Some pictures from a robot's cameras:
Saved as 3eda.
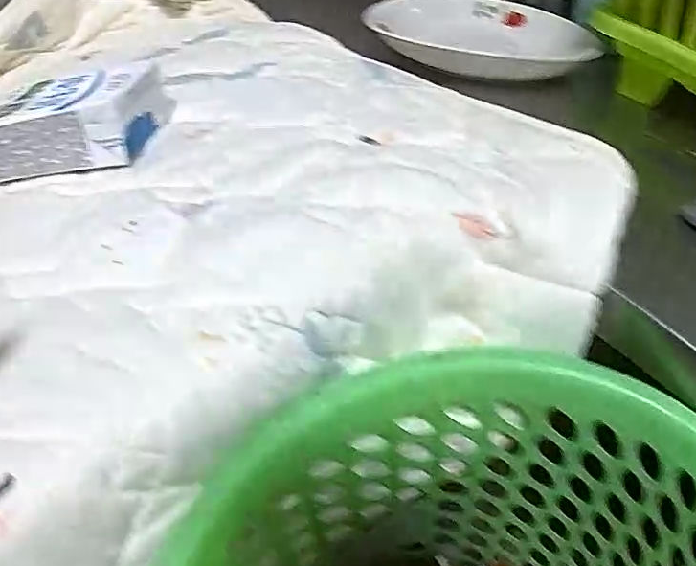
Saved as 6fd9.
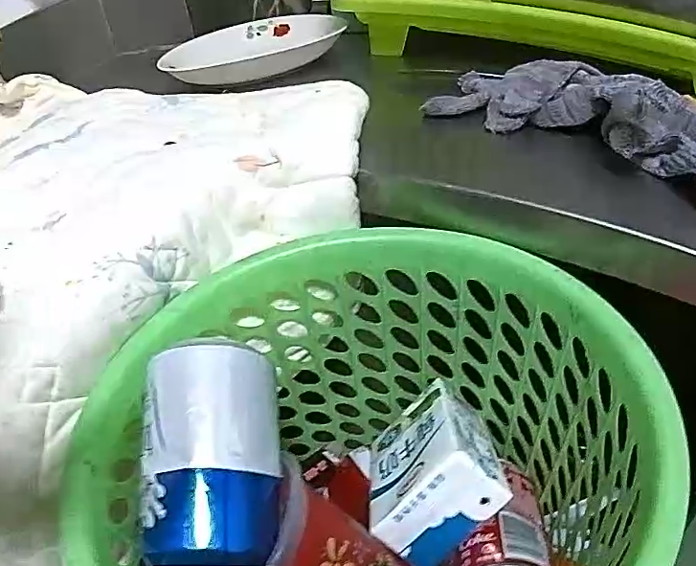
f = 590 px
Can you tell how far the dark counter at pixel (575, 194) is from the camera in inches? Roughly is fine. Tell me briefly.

12 inches from the camera.

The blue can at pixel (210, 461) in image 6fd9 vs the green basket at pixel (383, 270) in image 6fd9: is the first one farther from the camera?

no

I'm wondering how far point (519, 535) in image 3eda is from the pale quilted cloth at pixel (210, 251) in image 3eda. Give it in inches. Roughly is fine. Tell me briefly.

roughly 9 inches

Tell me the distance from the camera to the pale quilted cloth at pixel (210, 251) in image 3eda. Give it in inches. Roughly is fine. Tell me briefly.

Maybe 10 inches.

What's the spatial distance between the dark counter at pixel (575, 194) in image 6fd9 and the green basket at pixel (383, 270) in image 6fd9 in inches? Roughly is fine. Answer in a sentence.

It's about 5 inches.

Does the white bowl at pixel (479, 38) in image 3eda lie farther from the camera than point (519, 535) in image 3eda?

yes

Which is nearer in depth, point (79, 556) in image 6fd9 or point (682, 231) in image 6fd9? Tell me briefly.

Going with point (79, 556) in image 6fd9.

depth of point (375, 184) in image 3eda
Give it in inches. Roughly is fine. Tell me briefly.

Around 11 inches.

